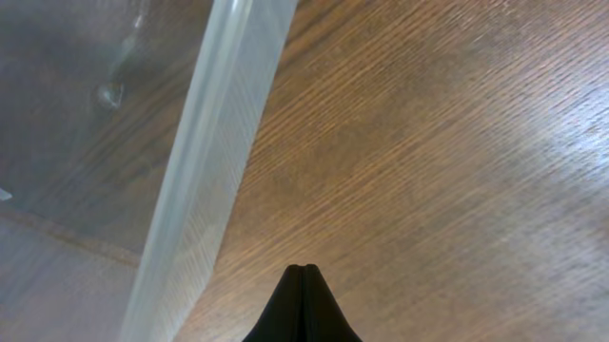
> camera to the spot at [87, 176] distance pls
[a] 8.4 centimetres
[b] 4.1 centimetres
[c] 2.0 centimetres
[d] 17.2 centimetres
d
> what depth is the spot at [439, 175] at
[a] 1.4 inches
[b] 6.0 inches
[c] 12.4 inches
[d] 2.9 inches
b
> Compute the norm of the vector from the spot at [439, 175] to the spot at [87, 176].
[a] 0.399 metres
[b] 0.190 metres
b
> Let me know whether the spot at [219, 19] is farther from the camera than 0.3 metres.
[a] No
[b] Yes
a
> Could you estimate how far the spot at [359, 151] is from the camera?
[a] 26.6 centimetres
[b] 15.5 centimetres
b
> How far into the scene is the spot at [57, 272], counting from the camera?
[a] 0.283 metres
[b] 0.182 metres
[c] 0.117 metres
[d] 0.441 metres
b
